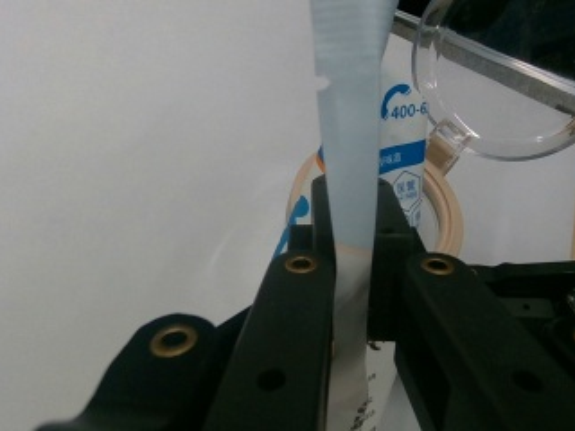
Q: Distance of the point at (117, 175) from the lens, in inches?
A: about 10.6 inches
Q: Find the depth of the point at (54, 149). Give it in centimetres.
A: about 27.3 centimetres
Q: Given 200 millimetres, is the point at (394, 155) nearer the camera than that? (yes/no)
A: yes
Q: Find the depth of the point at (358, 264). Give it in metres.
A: about 0.084 metres
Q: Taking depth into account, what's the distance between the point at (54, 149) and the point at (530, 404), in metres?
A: about 0.301 metres
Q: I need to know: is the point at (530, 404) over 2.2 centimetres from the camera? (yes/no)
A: yes
